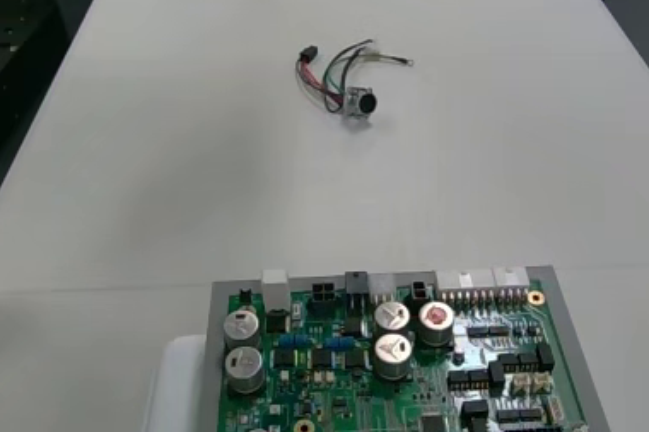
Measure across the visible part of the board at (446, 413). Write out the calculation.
Real span ≈ 17.1 cm
Endpoints: (217, 423), (580, 408)
Span in pixels = √((580 − 217)² + (423 − 408)²) = 363 px
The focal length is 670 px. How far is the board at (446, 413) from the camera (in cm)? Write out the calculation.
Distance from the camera = focal length × real span ÷ span in pixels = 670 × 17.1 ÷ 363 = 31.6 cm
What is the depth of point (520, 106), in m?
0.74
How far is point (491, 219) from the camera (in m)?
0.61
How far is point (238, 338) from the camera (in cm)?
32.8
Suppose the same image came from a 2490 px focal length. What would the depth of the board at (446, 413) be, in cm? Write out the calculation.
Distance from the camera = focal length × real span ÷ span in pixels = 2490 × 17.1 ÷ 363 = 117.3 cm
